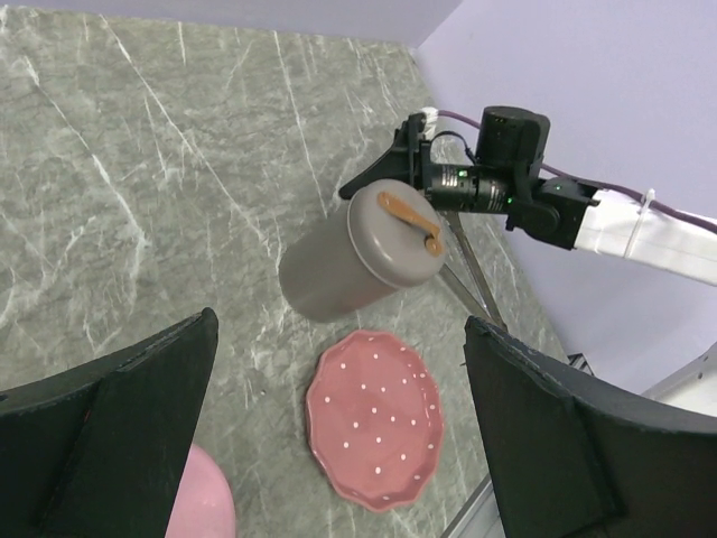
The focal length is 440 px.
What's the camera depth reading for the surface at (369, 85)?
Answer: 744 millimetres
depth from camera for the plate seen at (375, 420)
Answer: 504 millimetres
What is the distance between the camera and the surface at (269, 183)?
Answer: 541 millimetres
